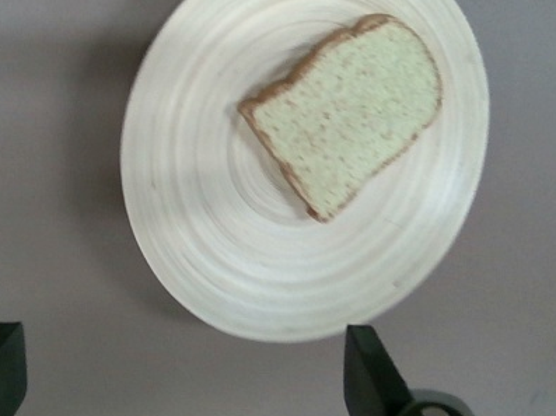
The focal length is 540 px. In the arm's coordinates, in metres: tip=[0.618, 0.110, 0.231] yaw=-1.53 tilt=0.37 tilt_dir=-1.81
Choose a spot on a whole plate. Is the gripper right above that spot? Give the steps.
Whole plate: pixel (188, 147)
Spot straight below the gripper: (84, 182)
Offset right in the picture: about 0.070 m
Offset up in the picture: about 0.023 m
Picture right, in the arm's axes = (cos(yaw), sin(yaw)) = (cos(-1.53), sin(-1.53)) = (0.041, -0.999)
Picture up, in the arm's axes = (-sin(yaw), cos(yaw)) = (0.999, 0.041)
Move = offset right * picture right + offset up * picture up = 0.070 * (0.041, -0.999) + 0.023 * (0.999, 0.041) = (0.026, -0.069) m
Target = tip + move = (0.618, 0.110) + (0.026, -0.069) = (0.644, 0.041) m
Length of the move = sqrt(0.026^2 + (-0.069)^2) = 0.074 m
Lined up (within 0.02 m)? 0.074 >= 0.02, so no
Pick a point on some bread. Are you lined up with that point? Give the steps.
Bread: pixel (343, 116)
Spot straight below the gripper: (84, 182)
Offset right in the picture: about 0.190 m
Offset up in the picture: about 0.039 m
Picture right, in the arm's axes = (cos(yaw), sin(yaw)) = (cos(-1.53), sin(-1.53)) = (0.041, -0.999)
Picture up, in the arm's axes = (-sin(yaw), cos(yaw)) = (0.999, 0.041)
Move = offset right * picture right + offset up * picture up = 0.190 * (0.041, -0.999) + 0.039 * (0.999, 0.041) = (0.047, -0.188) m
Target = tip + move = (0.618, 0.110) + (0.047, -0.188) = (0.665, -0.078) m
Length of the move = sqrt(0.047^2 + (-0.188)^2) = 0.194 m
Lined up (within 0.02 m)? 0.194 >= 0.02, so no
